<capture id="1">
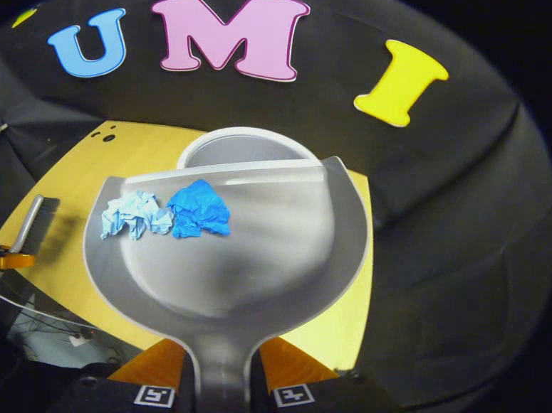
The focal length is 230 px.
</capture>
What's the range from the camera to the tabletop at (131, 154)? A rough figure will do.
Maybe 640 millimetres.

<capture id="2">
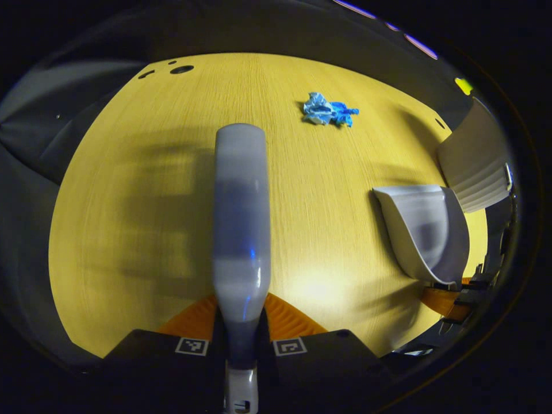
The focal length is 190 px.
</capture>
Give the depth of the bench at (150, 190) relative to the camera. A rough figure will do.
About 155 millimetres from the camera.

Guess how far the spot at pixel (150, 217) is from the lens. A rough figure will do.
146 millimetres from the camera.

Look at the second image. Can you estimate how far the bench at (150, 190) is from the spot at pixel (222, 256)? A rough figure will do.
Around 124 millimetres.

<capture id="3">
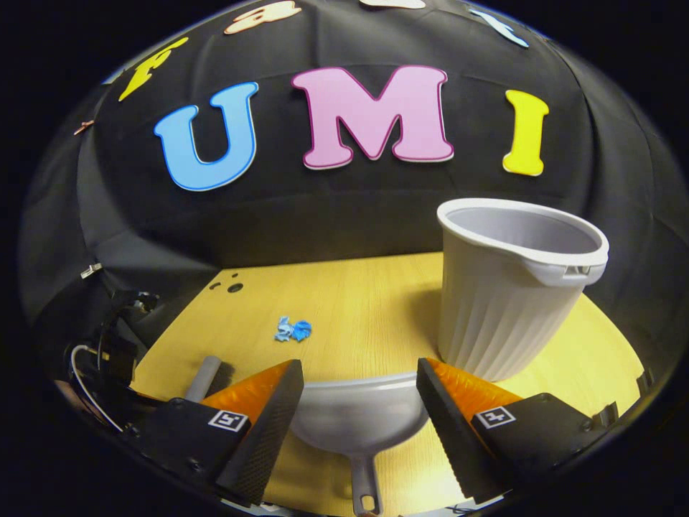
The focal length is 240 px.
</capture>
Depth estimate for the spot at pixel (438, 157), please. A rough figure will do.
It's roughly 478 millimetres from the lens.

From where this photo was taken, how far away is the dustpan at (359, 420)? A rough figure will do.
It's about 229 millimetres away.

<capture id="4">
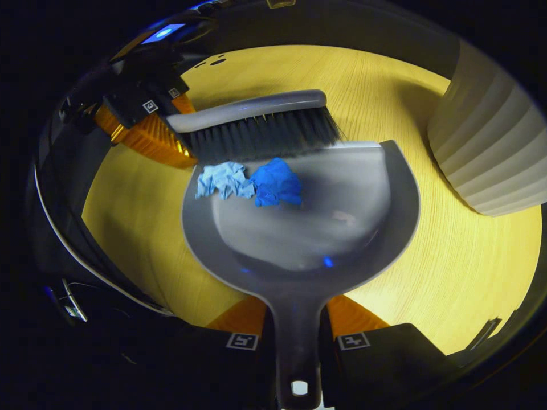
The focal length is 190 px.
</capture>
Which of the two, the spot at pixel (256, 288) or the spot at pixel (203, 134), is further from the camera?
The spot at pixel (203, 134), it's more distant.

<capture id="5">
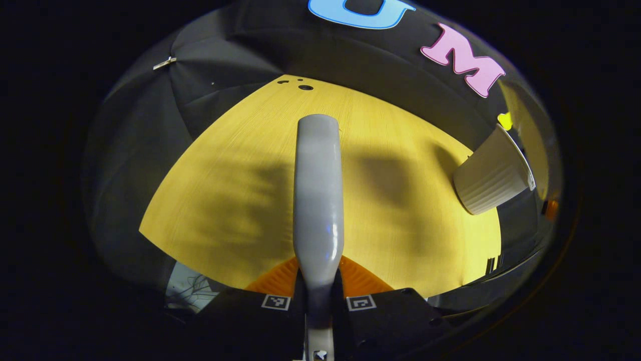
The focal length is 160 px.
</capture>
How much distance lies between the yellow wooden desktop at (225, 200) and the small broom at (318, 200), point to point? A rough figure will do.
Somewhere around 189 millimetres.

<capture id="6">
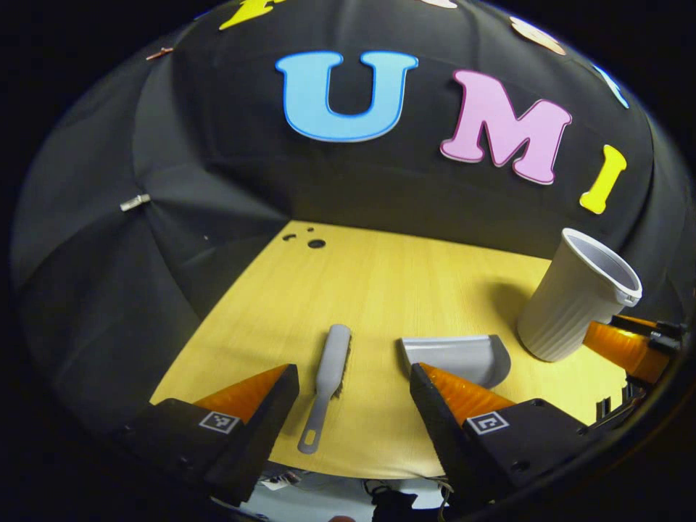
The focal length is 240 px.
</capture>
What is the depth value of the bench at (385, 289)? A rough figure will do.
I'd say 529 millimetres.

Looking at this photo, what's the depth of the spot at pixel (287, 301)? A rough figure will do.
It's roughly 497 millimetres from the lens.

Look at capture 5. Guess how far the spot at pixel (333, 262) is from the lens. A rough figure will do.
96 millimetres or so.

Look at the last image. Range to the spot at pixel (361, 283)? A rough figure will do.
550 millimetres from the camera.

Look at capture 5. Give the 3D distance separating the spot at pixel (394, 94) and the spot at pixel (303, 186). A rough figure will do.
They're about 643 millimetres apart.

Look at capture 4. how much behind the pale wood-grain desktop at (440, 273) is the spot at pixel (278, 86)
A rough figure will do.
Roughly 133 millimetres farther from the camera.

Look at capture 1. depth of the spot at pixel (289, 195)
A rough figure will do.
It's 178 millimetres away.

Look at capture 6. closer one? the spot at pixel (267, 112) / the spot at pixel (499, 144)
It's the spot at pixel (499, 144).

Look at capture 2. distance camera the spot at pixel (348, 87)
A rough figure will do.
About 300 millimetres from the camera.

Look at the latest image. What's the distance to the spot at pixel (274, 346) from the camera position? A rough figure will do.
It's about 390 millimetres away.

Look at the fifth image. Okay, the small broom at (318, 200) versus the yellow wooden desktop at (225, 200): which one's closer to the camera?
It's the small broom.

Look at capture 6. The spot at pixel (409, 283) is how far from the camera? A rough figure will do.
Somewhere near 547 millimetres.

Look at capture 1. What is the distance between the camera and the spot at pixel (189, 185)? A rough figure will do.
That's 171 millimetres.

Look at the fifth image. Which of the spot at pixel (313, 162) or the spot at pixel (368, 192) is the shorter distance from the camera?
The nearer one is the spot at pixel (313, 162).

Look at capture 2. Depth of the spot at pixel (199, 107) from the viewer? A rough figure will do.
It's 205 millimetres away.

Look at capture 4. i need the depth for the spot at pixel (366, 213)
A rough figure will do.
142 millimetres, roughly.

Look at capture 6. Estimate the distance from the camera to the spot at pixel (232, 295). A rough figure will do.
That's 500 millimetres.

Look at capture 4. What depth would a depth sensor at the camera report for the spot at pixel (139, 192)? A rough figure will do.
240 millimetres or so.

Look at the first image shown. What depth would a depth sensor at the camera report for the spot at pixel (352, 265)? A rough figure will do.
Maybe 134 millimetres.

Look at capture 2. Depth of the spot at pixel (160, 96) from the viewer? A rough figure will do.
Depth: 206 millimetres.

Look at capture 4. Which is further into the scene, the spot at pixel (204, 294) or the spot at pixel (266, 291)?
My answer is the spot at pixel (204, 294).

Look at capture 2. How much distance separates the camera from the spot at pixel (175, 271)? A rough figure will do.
Estimated at 135 millimetres.

